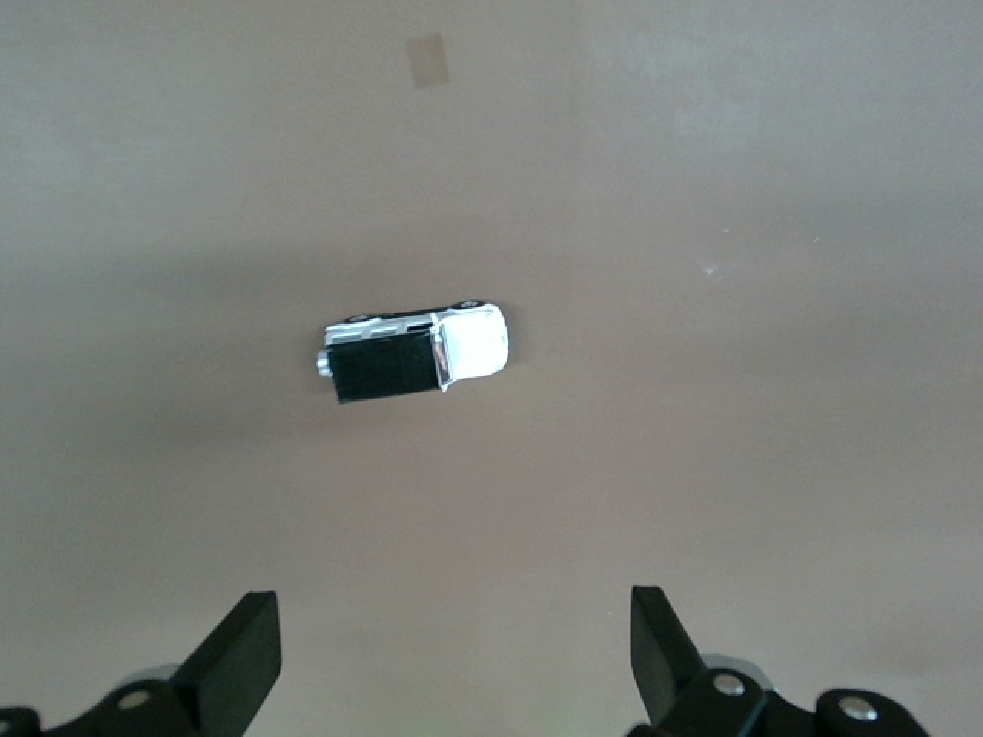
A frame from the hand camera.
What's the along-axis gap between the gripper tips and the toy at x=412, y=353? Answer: Approximately 23.6 centimeters.
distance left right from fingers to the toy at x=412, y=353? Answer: 4.6 centimeters to the left.
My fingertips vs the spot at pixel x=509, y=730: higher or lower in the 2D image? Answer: Higher.
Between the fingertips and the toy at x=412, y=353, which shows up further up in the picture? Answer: The toy at x=412, y=353.
